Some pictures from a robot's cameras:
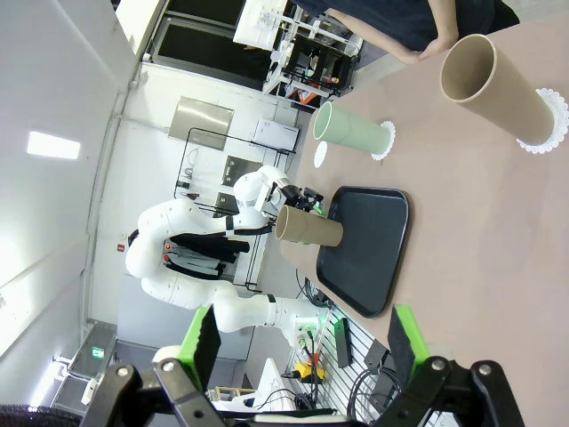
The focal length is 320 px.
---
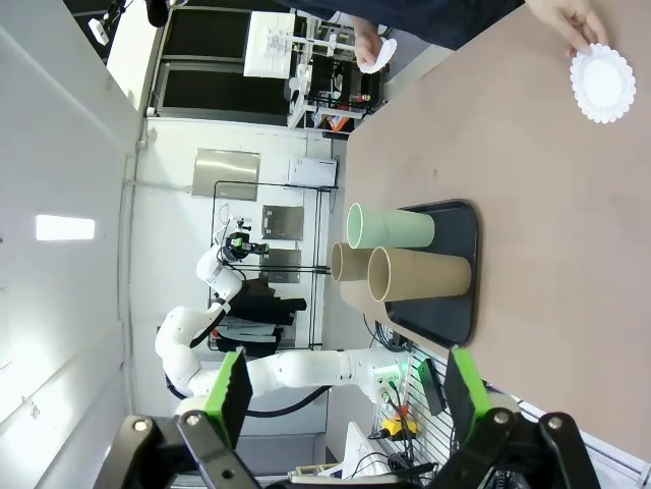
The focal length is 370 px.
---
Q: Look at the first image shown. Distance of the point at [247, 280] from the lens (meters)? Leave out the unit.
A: 4.78
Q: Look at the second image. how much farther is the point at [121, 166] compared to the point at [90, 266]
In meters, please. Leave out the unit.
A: 0.64
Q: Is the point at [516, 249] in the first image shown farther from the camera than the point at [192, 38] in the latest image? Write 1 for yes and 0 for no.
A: 0
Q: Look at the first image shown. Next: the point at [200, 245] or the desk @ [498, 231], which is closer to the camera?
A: desk @ [498, 231]
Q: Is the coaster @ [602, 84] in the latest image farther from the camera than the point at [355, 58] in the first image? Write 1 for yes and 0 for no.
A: 0
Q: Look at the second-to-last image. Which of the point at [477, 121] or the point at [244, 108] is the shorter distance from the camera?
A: point at [477, 121]
